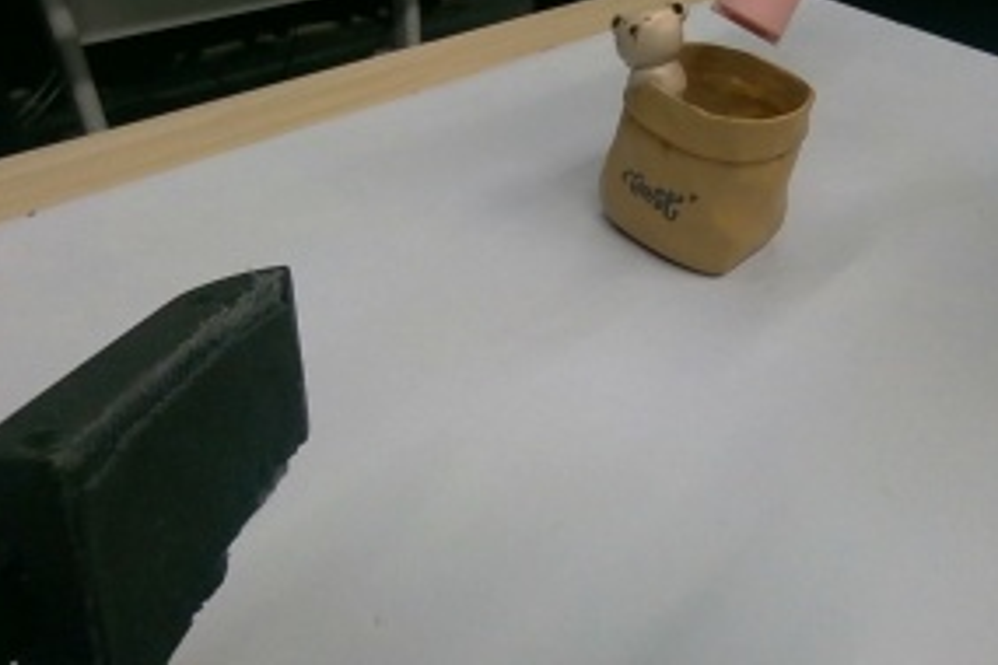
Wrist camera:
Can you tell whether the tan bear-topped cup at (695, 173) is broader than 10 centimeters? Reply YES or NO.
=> NO.
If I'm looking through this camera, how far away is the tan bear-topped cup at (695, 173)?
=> Around 30.7 centimeters.
